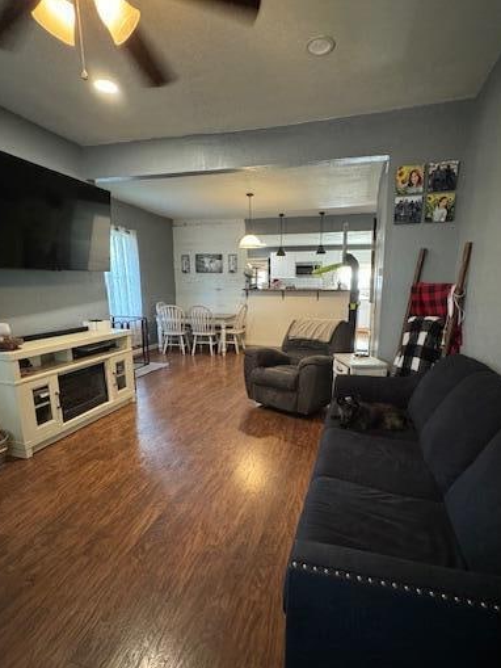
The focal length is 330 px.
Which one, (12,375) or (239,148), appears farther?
(239,148)

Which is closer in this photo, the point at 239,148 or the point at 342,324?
the point at 239,148

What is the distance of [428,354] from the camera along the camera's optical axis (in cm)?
239

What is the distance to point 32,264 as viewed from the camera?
9.04 feet

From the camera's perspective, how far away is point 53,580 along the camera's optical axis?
4.41 feet

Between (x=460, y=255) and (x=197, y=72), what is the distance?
216cm

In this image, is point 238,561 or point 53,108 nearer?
point 238,561

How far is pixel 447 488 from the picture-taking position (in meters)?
1.21

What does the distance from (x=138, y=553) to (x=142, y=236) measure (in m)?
5.46

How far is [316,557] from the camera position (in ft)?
2.40

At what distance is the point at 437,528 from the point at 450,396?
63cm

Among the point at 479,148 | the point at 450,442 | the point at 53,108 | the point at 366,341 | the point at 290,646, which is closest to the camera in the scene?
the point at 290,646

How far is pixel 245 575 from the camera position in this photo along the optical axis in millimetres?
1328

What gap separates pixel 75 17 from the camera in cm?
162

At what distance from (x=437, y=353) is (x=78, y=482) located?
8.47ft

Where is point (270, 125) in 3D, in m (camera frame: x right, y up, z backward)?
(0.18, 1.72, -2.90)

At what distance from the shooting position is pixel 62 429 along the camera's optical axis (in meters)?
2.63

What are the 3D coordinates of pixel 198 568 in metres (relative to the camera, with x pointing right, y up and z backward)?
(-0.22, -1.01, -1.37)

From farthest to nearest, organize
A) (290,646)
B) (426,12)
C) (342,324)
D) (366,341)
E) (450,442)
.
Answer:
(366,341) → (342,324) → (426,12) → (450,442) → (290,646)

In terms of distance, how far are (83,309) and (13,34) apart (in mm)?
2207

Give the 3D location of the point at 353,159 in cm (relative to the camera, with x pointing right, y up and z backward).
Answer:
(85, 140, -276)

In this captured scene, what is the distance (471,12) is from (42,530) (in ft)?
10.8

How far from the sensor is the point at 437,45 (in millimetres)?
1880
